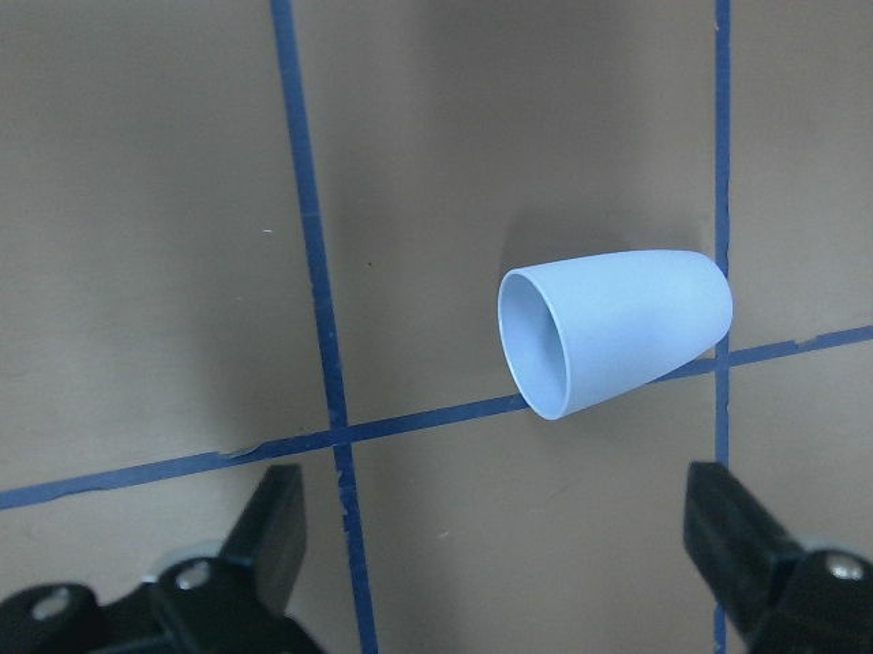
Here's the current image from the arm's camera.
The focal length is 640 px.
distance from fingertips to the cup (cm)	14.6
